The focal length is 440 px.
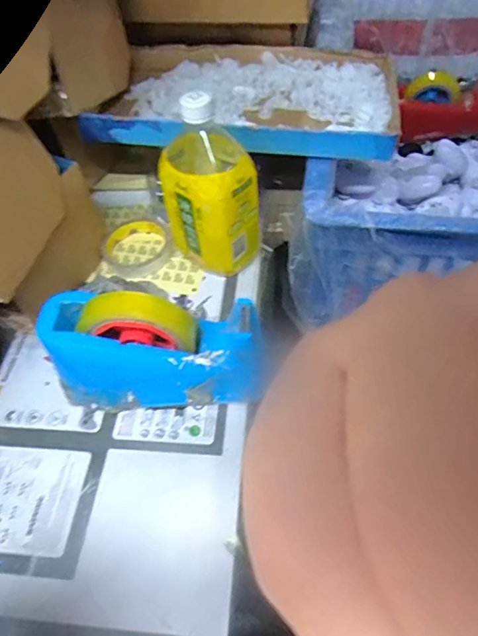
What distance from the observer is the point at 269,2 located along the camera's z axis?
539mm

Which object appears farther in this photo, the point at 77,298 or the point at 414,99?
the point at 414,99

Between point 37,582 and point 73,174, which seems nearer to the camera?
point 37,582

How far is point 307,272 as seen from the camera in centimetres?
53.5

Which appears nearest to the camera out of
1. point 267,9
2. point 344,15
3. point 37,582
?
point 37,582

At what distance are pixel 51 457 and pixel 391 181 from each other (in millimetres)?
580

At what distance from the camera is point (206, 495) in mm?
391

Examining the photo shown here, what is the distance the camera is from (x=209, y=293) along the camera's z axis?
0.532 m

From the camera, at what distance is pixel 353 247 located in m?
0.472

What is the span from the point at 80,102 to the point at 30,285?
8.55 inches

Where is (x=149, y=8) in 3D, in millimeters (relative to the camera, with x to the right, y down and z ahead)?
(-118, -411, 582)

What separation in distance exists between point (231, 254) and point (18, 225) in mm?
218

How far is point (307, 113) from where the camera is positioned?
548 millimetres

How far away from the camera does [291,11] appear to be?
547mm

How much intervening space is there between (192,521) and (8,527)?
160mm

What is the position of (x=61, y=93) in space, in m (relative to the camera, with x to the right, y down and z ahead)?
(-0.193, -0.244, 0.476)

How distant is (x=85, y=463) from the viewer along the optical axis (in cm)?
41.0

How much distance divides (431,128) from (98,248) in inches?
31.03

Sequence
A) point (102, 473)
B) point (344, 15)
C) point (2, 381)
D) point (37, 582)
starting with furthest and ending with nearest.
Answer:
1. point (344, 15)
2. point (2, 381)
3. point (102, 473)
4. point (37, 582)

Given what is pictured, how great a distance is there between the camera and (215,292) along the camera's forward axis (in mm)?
531

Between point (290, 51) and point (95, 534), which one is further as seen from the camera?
point (290, 51)

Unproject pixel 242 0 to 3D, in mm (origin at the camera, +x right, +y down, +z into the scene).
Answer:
(5, -394, 544)

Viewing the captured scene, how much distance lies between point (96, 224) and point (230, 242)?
0.562ft
